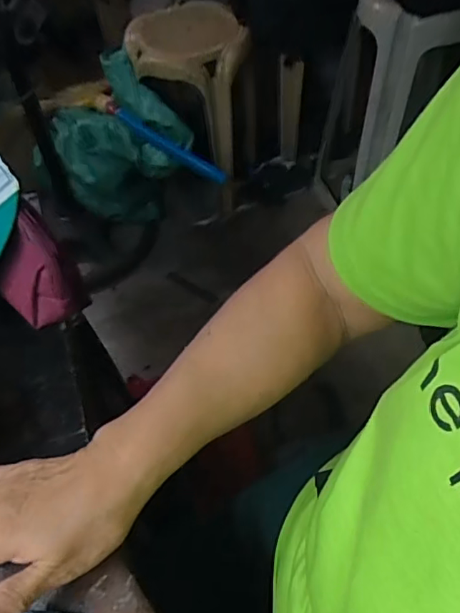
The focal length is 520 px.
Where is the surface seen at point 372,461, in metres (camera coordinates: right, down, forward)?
(0.075, 0.083, 0.260)

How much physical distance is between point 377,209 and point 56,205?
1491 millimetres

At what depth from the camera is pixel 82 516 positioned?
0.941 feet

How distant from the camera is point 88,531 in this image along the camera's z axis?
11.26 inches

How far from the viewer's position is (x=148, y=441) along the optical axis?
0.316m

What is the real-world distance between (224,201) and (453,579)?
1632 millimetres

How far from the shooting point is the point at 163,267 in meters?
1.617

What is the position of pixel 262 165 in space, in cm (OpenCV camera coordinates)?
(10.9, -41.5, 182.7)

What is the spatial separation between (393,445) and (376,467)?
0.019m

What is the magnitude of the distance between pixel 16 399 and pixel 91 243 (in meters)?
1.302

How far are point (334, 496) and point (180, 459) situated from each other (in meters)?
0.101

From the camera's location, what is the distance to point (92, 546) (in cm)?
28.7

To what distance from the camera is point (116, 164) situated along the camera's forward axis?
5.071 ft

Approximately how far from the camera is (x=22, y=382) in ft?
1.455

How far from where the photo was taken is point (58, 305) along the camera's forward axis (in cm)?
47.7

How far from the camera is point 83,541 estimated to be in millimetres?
285

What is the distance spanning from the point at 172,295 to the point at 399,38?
81.1 centimetres

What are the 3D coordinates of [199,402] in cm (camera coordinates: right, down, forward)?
(-1.9, 6.4, 33.0)
